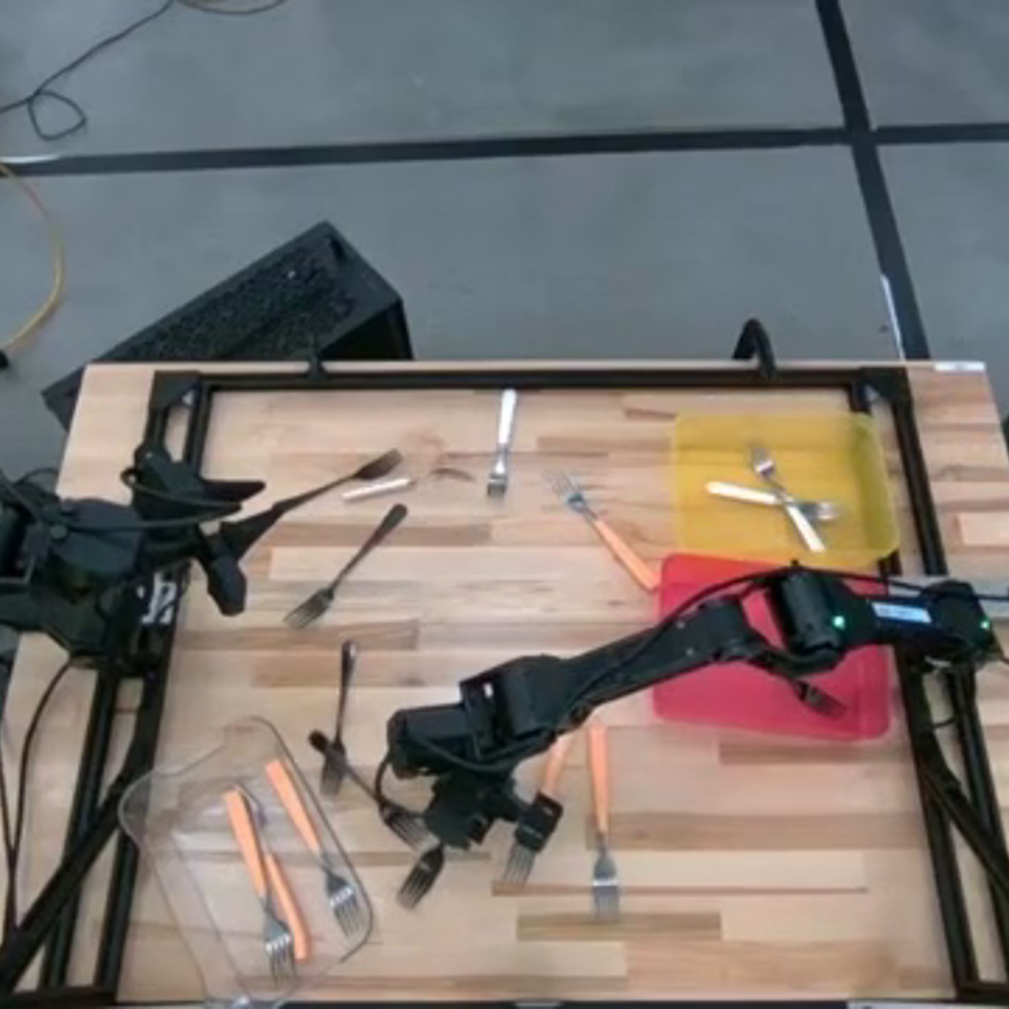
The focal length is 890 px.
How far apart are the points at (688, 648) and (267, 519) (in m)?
0.41
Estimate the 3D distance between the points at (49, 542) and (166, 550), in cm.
10.8
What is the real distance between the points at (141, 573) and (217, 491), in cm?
10.7
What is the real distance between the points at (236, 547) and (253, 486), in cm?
8.7
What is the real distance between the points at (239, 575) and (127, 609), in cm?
22.2
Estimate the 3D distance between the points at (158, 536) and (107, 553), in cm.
8.4
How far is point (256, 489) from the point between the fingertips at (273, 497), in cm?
1.8
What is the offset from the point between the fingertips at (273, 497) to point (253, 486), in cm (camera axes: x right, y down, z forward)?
-1.7, -1.1, -0.8
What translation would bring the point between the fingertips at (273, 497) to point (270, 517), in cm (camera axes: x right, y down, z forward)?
0.4, 1.9, -2.4
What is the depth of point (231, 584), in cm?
77.2
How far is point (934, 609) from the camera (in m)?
0.88
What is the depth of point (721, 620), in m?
0.72
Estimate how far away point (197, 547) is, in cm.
80.9
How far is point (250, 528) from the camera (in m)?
0.83
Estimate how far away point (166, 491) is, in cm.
75.3
